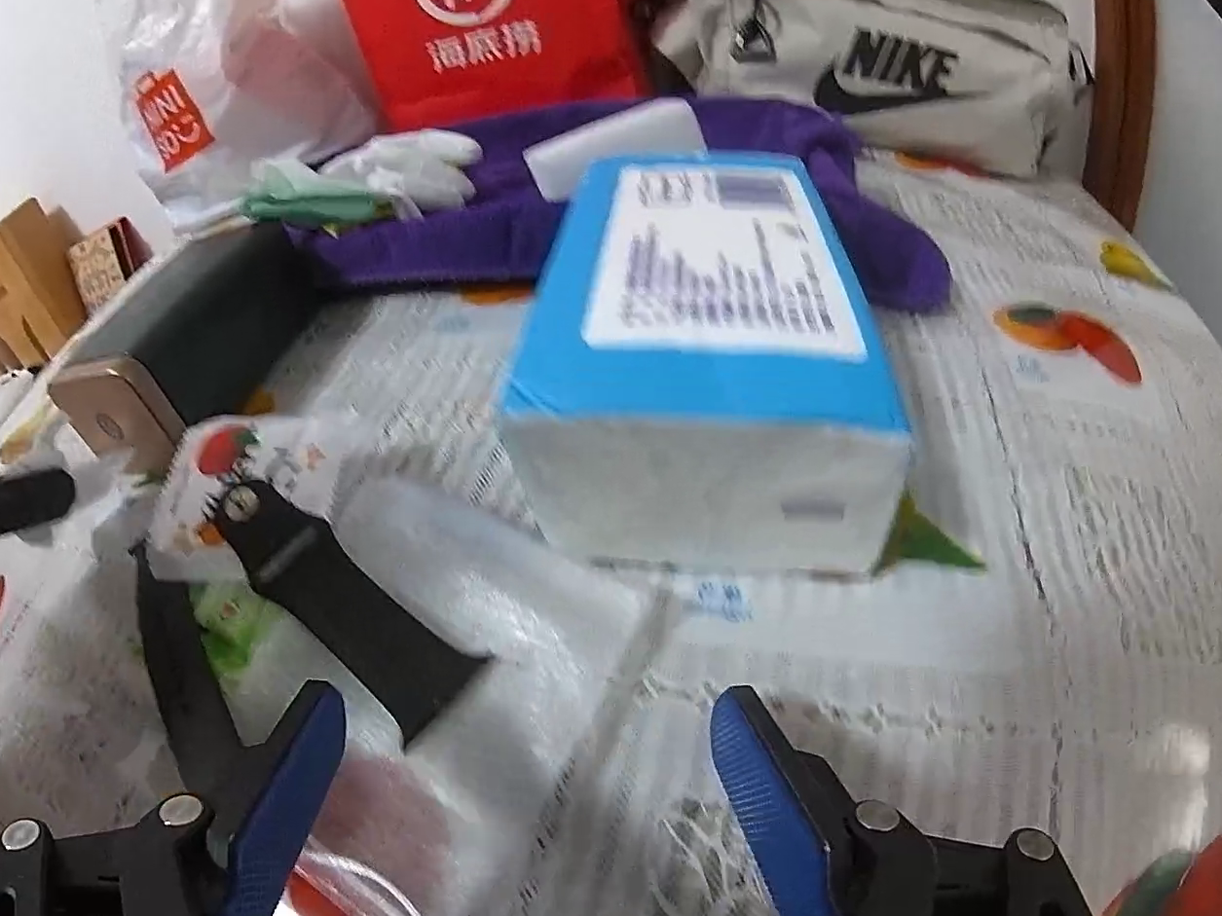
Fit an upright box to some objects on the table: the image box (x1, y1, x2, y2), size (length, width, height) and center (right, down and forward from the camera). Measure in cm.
1. blue and white box: [500, 153, 911, 573]; [13.9, 8.6, 6.0]; [2.9, -3.9, 18.0] cm

